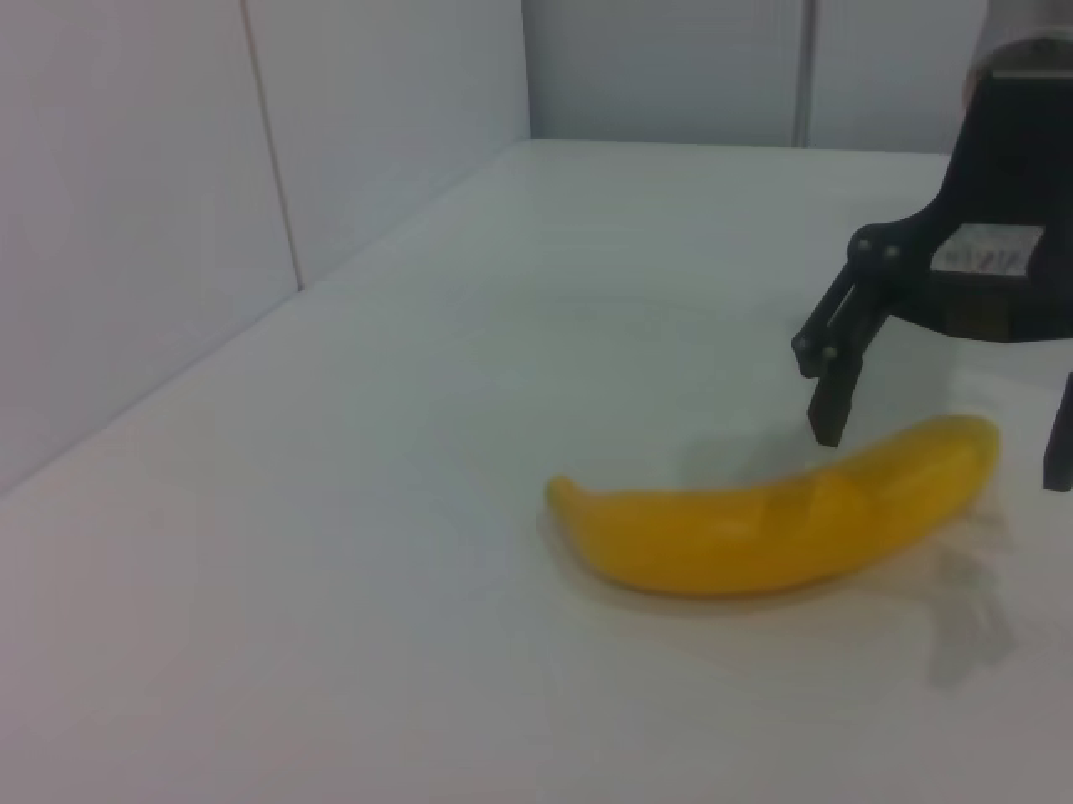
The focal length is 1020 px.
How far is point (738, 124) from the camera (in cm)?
84.6
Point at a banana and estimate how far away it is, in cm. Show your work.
Pixel: (755, 536)
Edges: (576, 548), (985, 484)
Apparent size = sqrt((985 - 576)**2 + (548 - 484)**2) = 414 px
Real size ~ 15.9 cm
Depth = focal length * real size / apparent size = 1020 * 15.9 / 414 = 39.2 cm
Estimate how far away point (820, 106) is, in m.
0.81
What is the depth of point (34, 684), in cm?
36.1
